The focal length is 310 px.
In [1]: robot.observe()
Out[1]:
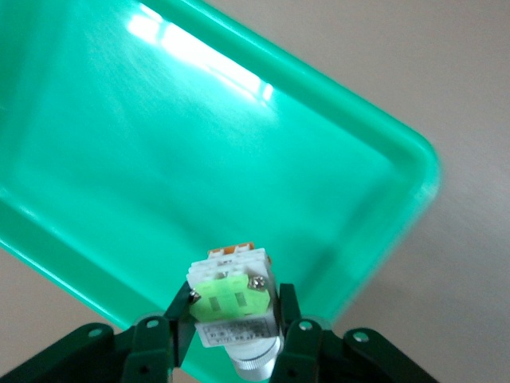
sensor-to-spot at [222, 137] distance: 23.7 cm
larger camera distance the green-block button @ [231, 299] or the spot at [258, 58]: the spot at [258, 58]
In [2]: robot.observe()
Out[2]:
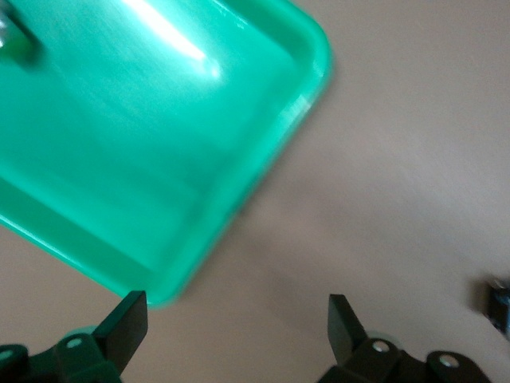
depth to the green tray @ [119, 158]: 24.9 cm
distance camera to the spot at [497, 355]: 28.4 cm
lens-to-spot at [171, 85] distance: 23.1 cm
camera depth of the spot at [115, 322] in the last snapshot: 12.1 cm
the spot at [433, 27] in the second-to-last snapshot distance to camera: 19.8 cm
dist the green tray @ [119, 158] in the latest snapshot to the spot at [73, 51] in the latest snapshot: 8.5 cm
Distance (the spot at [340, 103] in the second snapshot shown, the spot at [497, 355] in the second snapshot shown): 27.4 cm
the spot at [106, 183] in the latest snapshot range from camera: 25.5 cm
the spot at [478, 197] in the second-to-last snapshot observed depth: 21.6 cm
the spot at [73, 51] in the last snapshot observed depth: 22.8 cm
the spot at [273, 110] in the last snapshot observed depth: 22.4 cm
